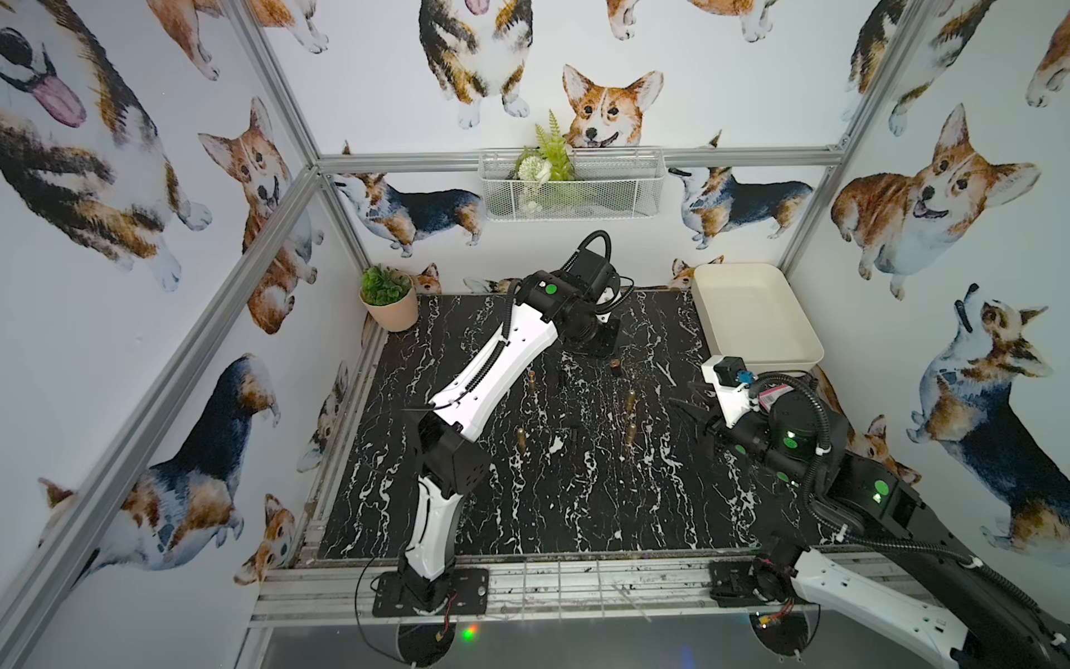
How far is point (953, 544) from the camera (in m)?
0.44
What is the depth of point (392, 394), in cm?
102.2
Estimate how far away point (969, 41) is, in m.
0.69
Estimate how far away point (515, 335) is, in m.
0.53
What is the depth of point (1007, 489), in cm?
63.7
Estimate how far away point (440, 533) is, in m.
0.59
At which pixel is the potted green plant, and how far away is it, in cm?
(389, 293), 105.5 cm
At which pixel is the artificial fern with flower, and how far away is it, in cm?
(548, 161), 83.2 cm
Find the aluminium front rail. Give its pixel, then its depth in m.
(320, 596), 0.764 m
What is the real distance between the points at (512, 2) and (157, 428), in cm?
85.4
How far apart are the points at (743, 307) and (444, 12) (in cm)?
93.6
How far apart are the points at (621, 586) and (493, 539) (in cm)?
25.6
